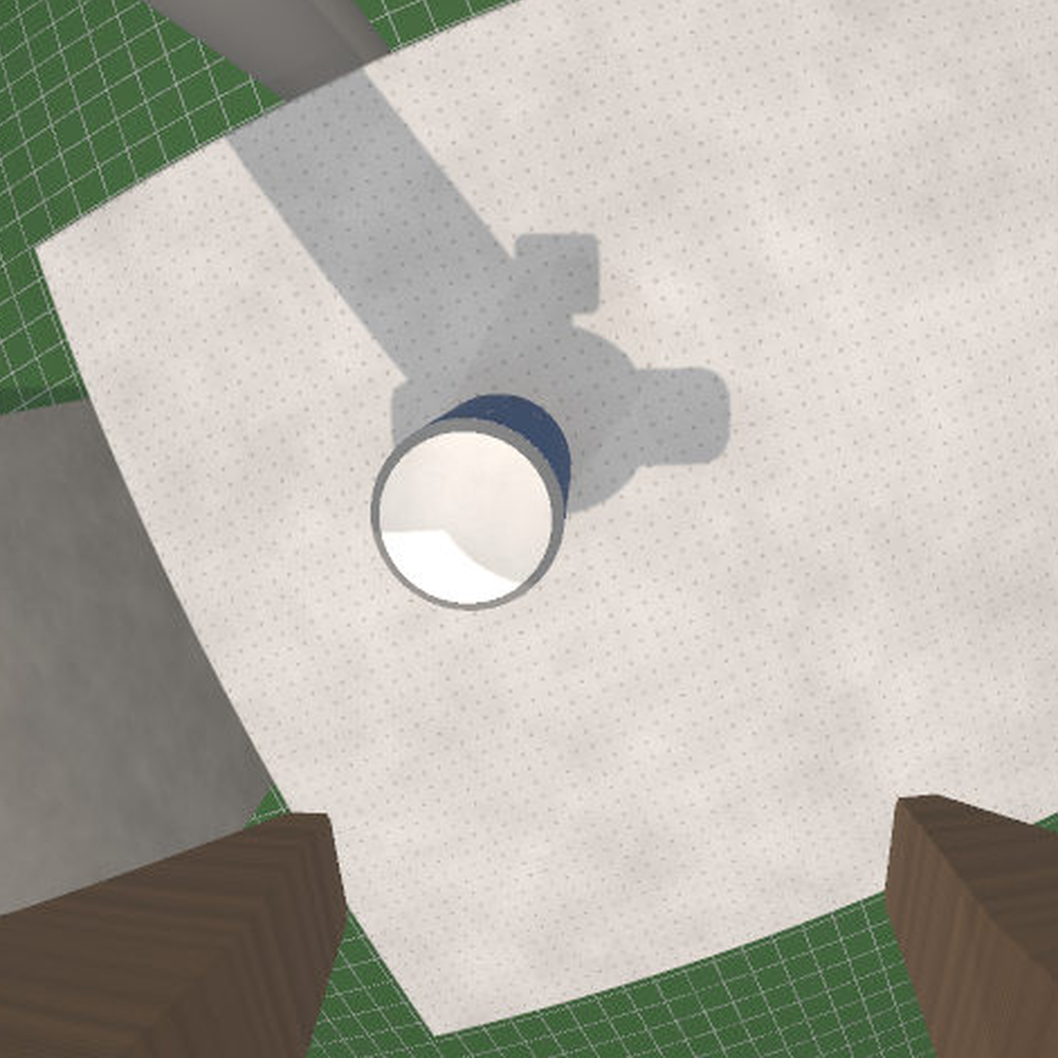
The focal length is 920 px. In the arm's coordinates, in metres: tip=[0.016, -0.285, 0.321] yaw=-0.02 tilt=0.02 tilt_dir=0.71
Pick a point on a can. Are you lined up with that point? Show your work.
Can: pixel (475, 504)
Going straight down, the gripper lands at: (593, 433)
Gap right in the picture ≈ -0.040 m
Gap up in the picture ≈ -0.008 m
Picture right, in the arm's axes = (cos(yaw), sin(yaw)) = (cos(-0.02), sin(-0.02)) = (1.000, -0.020)
Picture up, in the arm's axes = (-sin(yaw), cos(yaw)) = (0.020, 1.000)
Move = gap right × picture right + gap up × picture up = -0.040 × (1.000, -0.020) + (-0.008) × (0.020, 1.000) = (-0.040, -0.007) m
Goal = tip + move = (0.016, -0.285) + (-0.040, -0.007) = (-0.024, -0.292) m
Distance to move = √((-0.040)² + (-0.007)²) = 0.041 m
Lined up (within 0.02 m)? 0.041 ≥ 0.02, so no
